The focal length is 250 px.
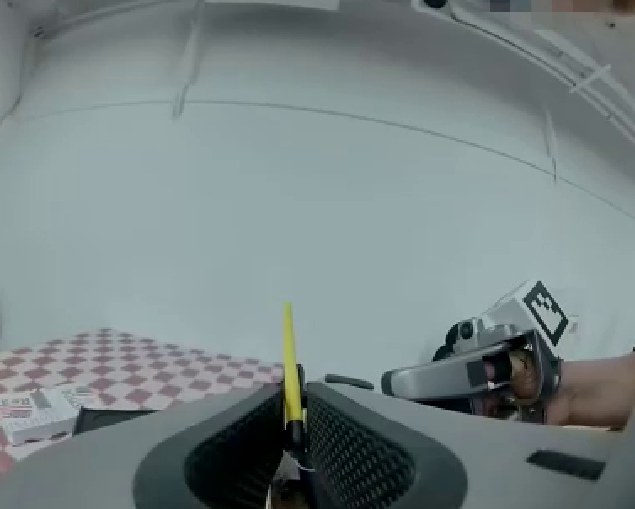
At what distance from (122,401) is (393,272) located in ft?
4.027

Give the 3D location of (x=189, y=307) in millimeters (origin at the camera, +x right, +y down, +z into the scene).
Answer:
(-637, 269, 1161)

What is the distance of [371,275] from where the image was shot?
4.128ft

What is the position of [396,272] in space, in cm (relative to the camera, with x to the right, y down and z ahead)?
(40.3, 9.0, 127.3)

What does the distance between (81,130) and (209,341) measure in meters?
1.655

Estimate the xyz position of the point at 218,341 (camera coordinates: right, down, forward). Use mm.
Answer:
(-486, 433, 1159)

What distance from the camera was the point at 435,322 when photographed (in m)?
1.270

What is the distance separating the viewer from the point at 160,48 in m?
1.299

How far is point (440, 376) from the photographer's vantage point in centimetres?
17.5

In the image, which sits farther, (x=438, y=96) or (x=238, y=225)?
(x=438, y=96)

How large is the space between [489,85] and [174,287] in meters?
2.442

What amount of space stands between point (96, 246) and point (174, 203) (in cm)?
54.9

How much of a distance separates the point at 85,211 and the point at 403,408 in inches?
70.86

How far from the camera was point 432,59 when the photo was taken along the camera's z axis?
1446mm

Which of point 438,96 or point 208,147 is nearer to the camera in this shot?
point 208,147

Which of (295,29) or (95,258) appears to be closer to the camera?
(95,258)

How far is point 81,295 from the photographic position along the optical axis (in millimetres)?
1103

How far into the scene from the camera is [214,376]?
2.881 ft

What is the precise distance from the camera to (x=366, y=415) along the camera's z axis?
0.235 feet

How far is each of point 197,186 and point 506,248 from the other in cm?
179.2

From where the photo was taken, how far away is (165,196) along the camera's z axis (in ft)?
3.959
